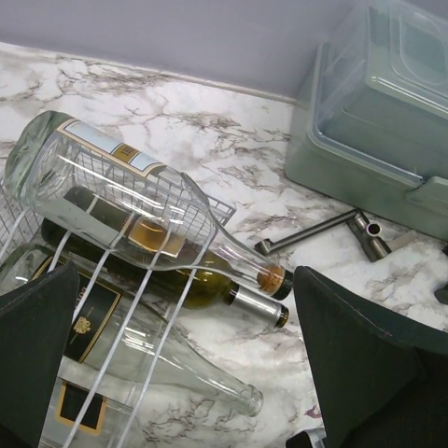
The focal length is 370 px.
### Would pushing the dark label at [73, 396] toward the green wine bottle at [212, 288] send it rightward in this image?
Yes

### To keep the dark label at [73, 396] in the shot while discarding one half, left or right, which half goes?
Right

